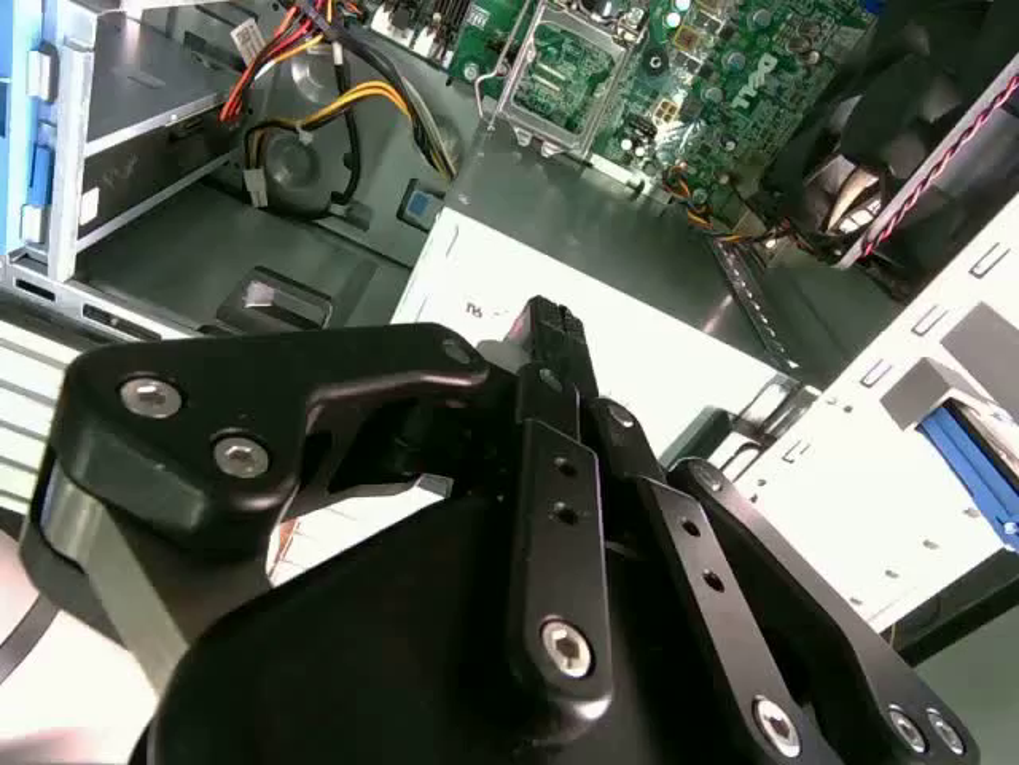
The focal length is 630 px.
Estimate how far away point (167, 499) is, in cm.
6.6
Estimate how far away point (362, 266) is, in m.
0.346
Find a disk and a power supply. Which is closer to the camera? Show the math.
Disk: at (972, 456), depth ≈ 33.0 cm
Power supply: at (669, 338), depth ≈ 21.6 cm
Depths: 21.6 < 33.0
Answer: power supply
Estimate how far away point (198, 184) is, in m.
0.330
